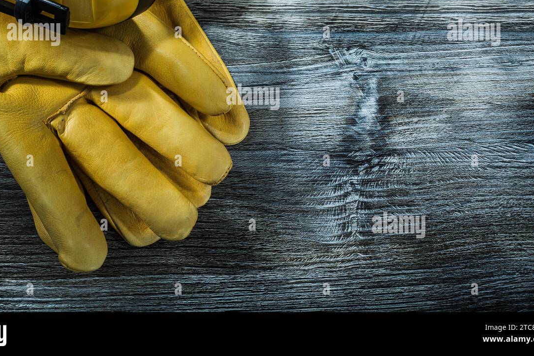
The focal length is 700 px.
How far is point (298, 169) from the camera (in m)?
0.41
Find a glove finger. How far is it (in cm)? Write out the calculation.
Location: (44, 173)
Edge pixels: (6, 86), (90, 269)
Span in pixels = sqrt((90 - 6)**2 + (269 - 86)**2) = 201 px
Actual span ~ 9.8 cm
Depth = focal length * actual span / span in pixels = 700 * 9.8 / 201 = 34.1 cm
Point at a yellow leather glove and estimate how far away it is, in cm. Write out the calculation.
Location: (160, 133)
Edge pixels: (141, 245), (185, 4)
Span in pixels = sqrt((185 - 141)**2 + (245 - 4)**2) = 245 px
Actual span ~ 12.9 cm
Depth = focal length * actual span / span in pixels = 700 * 12.9 / 245 = 36.9 cm
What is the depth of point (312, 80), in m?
0.41
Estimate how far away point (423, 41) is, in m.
0.41
